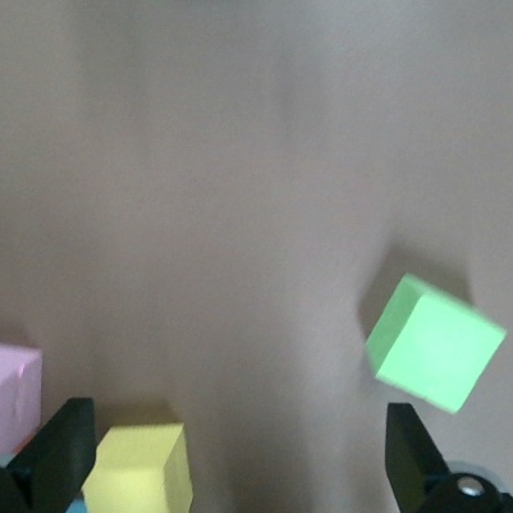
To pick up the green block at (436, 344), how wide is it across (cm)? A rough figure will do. The green block at (436, 344): about 8 centimeters.
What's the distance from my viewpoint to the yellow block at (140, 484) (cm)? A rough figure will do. It's 33 centimeters away.
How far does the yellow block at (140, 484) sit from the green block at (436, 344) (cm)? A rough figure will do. Best guess: 22 centimeters.
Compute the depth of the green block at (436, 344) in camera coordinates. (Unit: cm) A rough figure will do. It's about 31 centimeters away.
